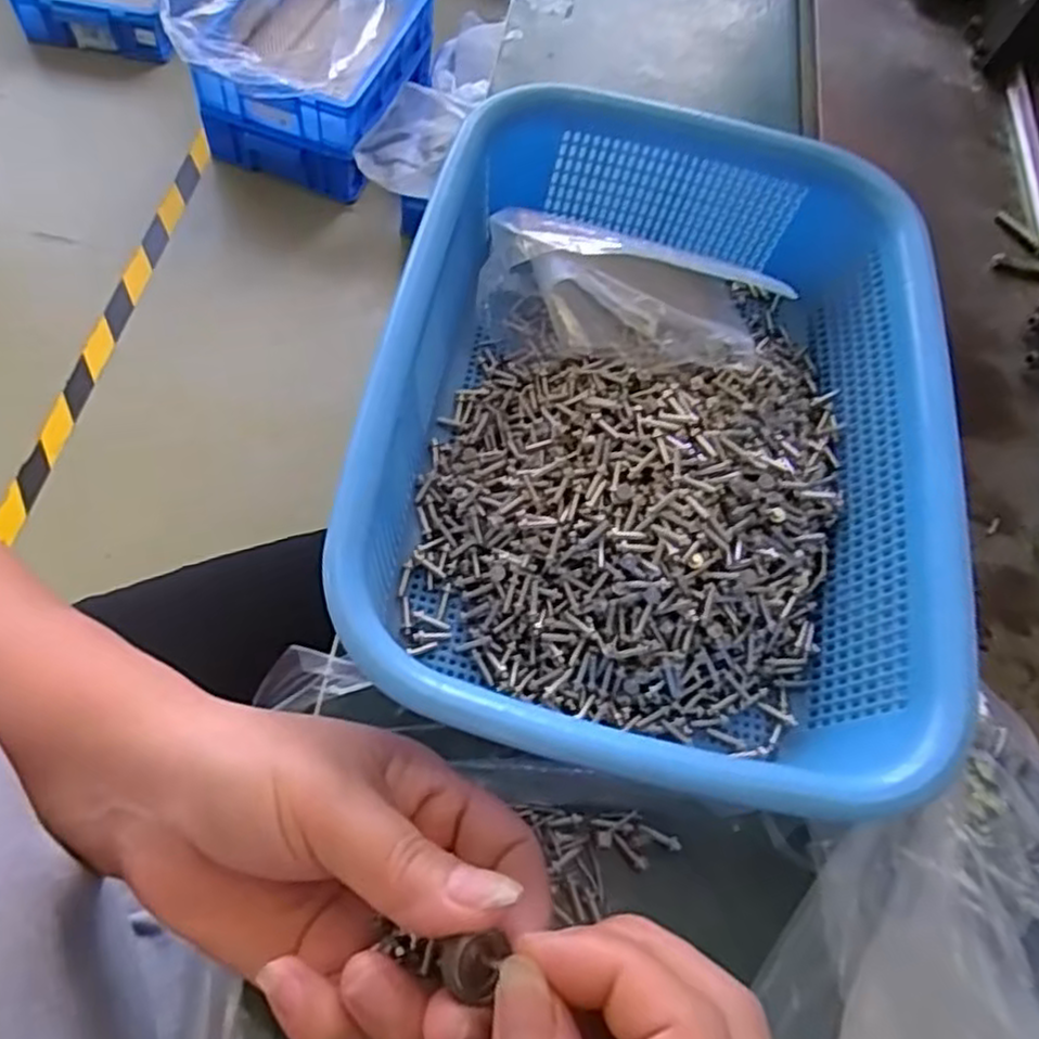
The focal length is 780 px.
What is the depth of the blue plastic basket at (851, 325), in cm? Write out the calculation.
Edge pixels: (648, 102), (648, 786)
Real span ~ 27.4 cm
Span in pixels = 786 - 102 = 684 px
Distance = focal length * real span / span in pixels = 780 * 27.4 / 684 = 31.2 cm
